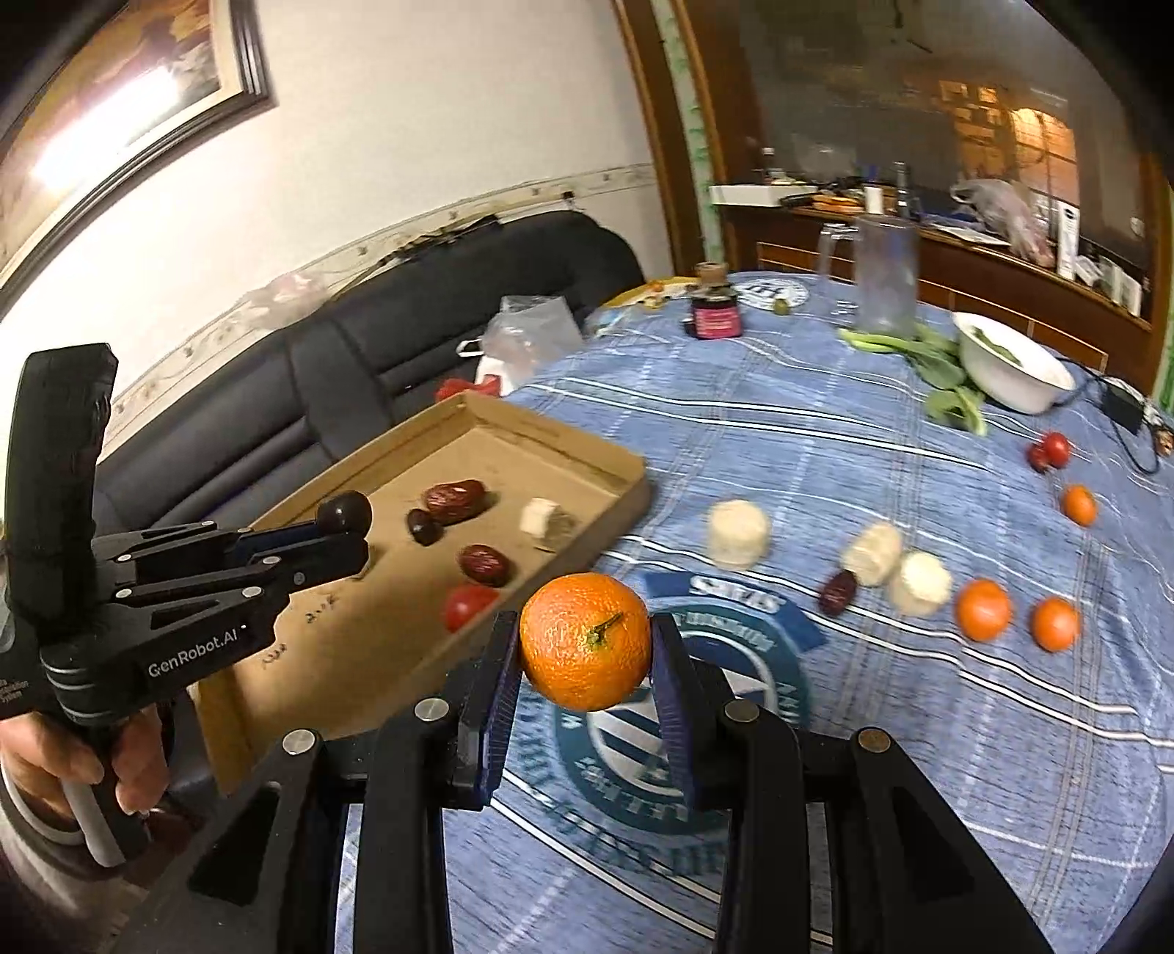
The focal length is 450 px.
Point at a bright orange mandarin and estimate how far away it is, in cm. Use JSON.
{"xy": [585, 630], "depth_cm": 10.1}
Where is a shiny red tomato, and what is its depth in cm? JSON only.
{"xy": [467, 601], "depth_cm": 22.1}
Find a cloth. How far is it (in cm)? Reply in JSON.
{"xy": [756, 439], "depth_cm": 32.3}
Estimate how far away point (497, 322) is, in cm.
77.2
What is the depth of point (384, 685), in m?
0.213
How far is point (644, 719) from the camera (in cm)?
18.7
